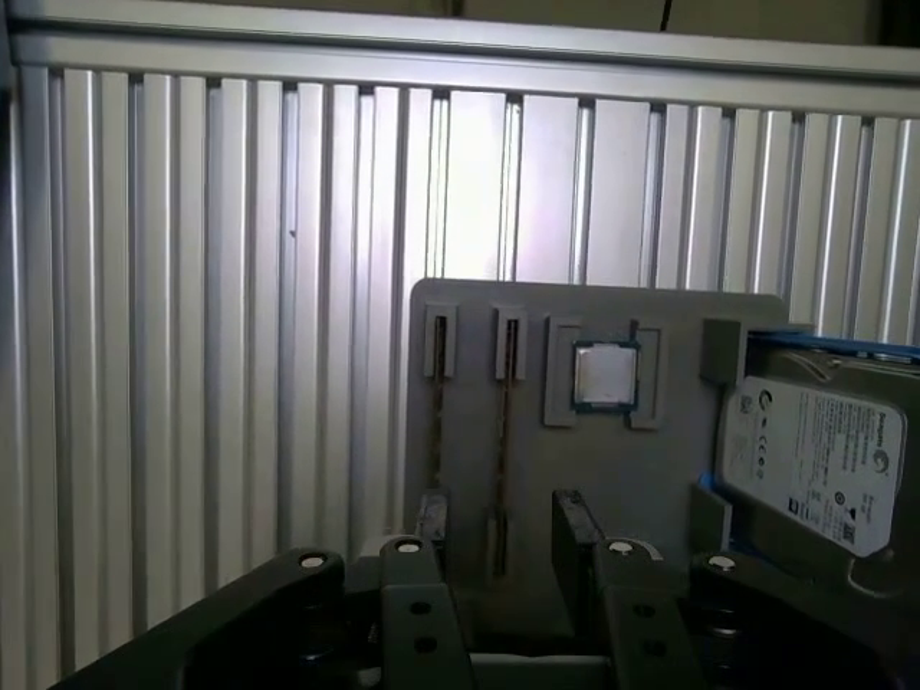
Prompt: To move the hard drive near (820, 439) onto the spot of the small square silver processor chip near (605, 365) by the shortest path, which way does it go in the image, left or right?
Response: Left

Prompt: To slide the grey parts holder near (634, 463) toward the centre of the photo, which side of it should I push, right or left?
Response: Right

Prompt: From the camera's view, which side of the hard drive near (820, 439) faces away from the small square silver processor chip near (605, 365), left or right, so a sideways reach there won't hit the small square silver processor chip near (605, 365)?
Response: Right

